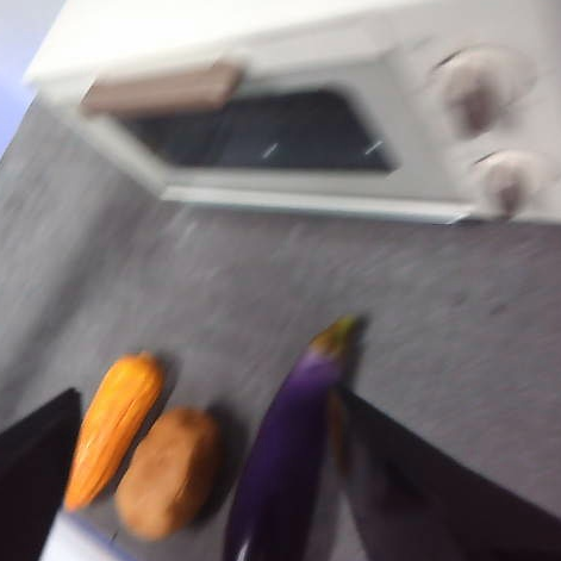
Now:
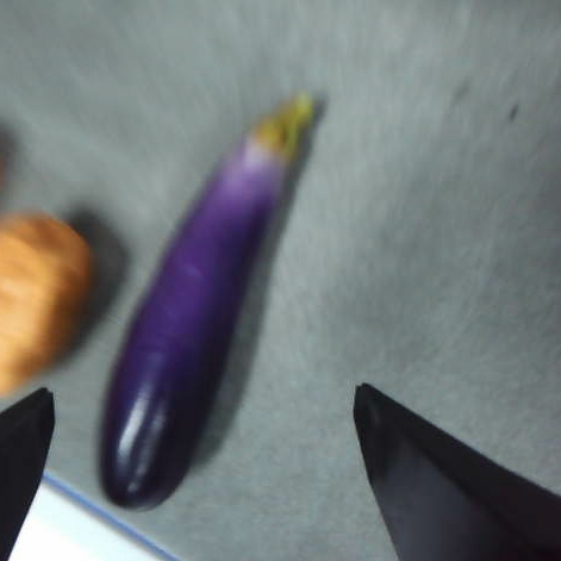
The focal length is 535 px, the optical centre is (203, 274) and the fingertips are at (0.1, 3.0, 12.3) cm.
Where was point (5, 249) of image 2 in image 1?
[166, 428]
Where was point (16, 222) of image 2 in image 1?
[173, 410]
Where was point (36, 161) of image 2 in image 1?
[187, 374]
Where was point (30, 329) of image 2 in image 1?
[180, 482]
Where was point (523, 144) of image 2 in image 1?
[508, 330]
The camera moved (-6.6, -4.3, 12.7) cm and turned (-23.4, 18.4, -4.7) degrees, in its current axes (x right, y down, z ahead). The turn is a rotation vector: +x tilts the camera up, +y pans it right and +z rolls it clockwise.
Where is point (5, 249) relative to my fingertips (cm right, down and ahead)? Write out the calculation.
Same point in image 1: (166, 428)
Lens distortion: small
Without the rotation = (166, 428) rotated by (23.4, -18.4, 4.7) degrees = (-19, 195)
Parallax in y = 195 - 249 = -54 px
Pixels from centre = 195 - 274 = -79 px
Depth = (focal length * move down - pixels from centre * move ahead) / parallax = (535 * (-4.3) - (-79) * 12.7) / (-54) = (-2300.5 - (-1003.3)) / (-54) = -1297.2 / (-54) = 24.0 cm
Right of the camera = (x - centre x) * depth / focal length = (5 - 203) * 24.0 / 535 = -8.9 cm
Down from the camera = (y - centre y) * depth / focal length = (249 - 274) * 24.0 / 535 = -1.1 cm
Offset = (right, down, depth) - fingertips = (-8.9, -1.1, 24.0) - (0.1, 3.0, 12.3) = (-9.0, -4.1, 11.7) cm
Between the fingers? no
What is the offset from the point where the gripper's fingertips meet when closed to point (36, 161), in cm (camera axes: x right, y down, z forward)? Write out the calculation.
Same point in image 1: (187, 374)
Lens distortion: small
Without the rotation = (187, 374) rotated by (23.4, -18.4, 4.7) degrees = (4, 140)
Parallax in x = 4 - 36 = -32 px
Pixels from centre = 4 - 203 = -199 px
Depth = (focal length * move right - pixels from centre * move ahead) / parallax = (535 * (-6.6) - (-199) * 12.7) / (-32) = (-3531 - (-2527.3)) / (-32) = -1003.7 / (-32) = 31.4 cm
Right of the camera = (x - centre x) * depth / focal length = (36 - 203) * 31.4 / 535 = -9.8 cm
Down from the camera = (y - centre y) * depth / focal length = (161 - 274) * 31.4 / 535 = -6.6 cm
Offset = (right, down, depth) - fingertips = (-9.8, -6.6, 31.4) - (0.1, 3.0, 12.3) = (-9.9, -9.6, 19.1) cm
Between the fingers? no
